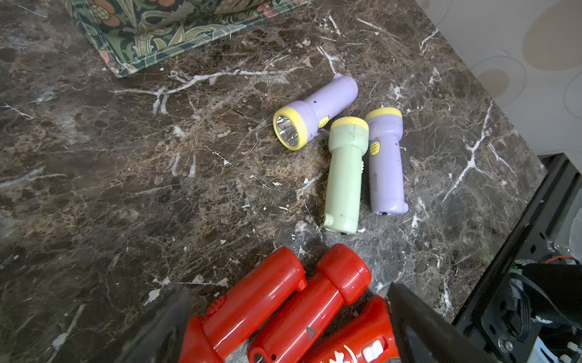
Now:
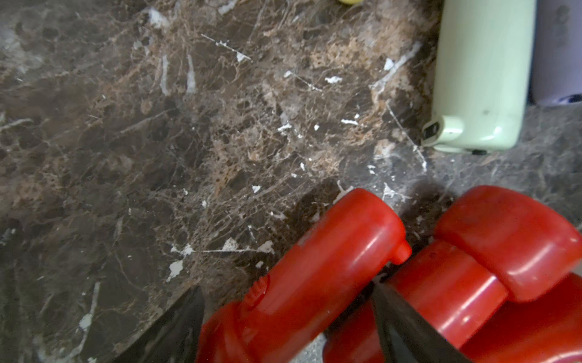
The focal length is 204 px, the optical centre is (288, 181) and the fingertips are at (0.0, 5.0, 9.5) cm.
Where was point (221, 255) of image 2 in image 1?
[190, 286]
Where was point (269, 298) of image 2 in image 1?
[224, 309]
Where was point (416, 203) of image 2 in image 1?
[316, 259]
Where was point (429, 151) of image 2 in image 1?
[324, 230]
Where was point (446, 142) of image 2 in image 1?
[327, 227]
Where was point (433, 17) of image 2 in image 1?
[328, 162]
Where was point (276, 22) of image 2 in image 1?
[249, 148]
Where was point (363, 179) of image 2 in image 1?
[288, 242]
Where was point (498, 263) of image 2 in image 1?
[338, 283]
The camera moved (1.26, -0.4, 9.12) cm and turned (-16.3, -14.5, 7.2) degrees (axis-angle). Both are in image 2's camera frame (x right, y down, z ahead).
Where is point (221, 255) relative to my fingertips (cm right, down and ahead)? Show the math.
Same point in image 1: (190, 286)
Lens distortion: small
Without the rotation = (190, 286) rotated by (16.3, 14.5, -7.2) degrees = (262, 222)
Shift in x = 262 - 221 = 41 px
Pixels from centre = 262 - 288 = -26 px
Depth = (focal length × move right - pixels from centre × move ahead) / shift = (204 × 1.26 - (-26) × 9.12) / 41 = (257.04 - (-237.12)) / 41 = 494.16 / 41 = 12.1 cm
Right of the camera ≈ -3.9 cm
Down from the camera ≈ 4.1 cm
From the fingertips = (right, down, depth) - fingertips = (-3.9, 4.1, 12.1) - (0.0, 5.0, 9.5) = (-3.9, -0.9, 2.6) cm
Between the fingers? no
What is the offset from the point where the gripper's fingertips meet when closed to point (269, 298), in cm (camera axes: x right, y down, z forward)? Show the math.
Same point in image 1: (224, 309)
Lens distortion: small
Without the rotation = (224, 309) rotated by (16.3, 14.5, -7.2) degrees = (293, 239)
Shift in y = 239 - 298 = -59 px
Pixels from centre = 239 - 181 = 58 px
Depth = (focal length × move down - pixels from centre × move ahead) / shift = (204 × (-0.4) - 58 × 9.12) / (-59) = (-81.6 - 528.96) / (-59) = -610.56 / (-59) = 10.3 cm
Right of the camera ≈ -1.0 cm
Down from the camera ≈ 5.5 cm
From the fingertips = (right, down, depth) - fingertips = (-1.0, 5.5, 10.3) - (0.0, 5.0, 9.5) = (-1.0, 0.5, 0.8) cm
Between the fingers? maybe
